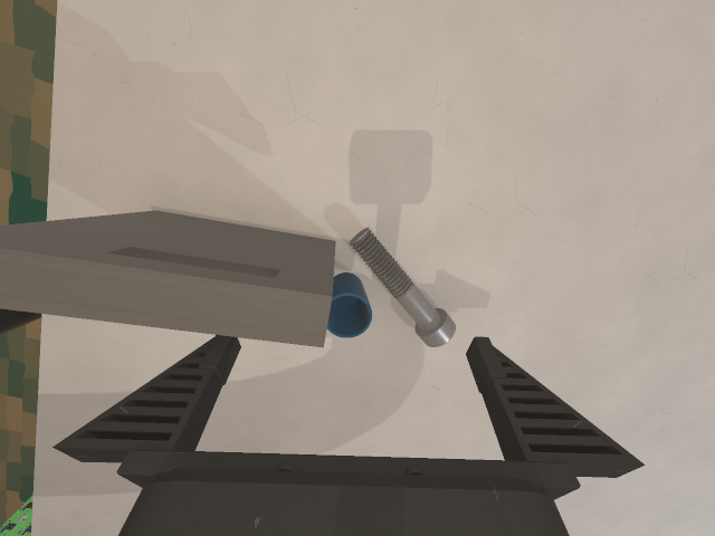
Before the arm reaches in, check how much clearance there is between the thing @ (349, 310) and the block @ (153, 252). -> 0.7 cm
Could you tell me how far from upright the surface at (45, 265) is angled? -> 90°
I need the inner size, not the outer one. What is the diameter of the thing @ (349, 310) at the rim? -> 3.0 cm
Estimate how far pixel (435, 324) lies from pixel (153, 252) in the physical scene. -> 18.8 cm
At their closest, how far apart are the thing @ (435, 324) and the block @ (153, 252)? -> 1.0 cm
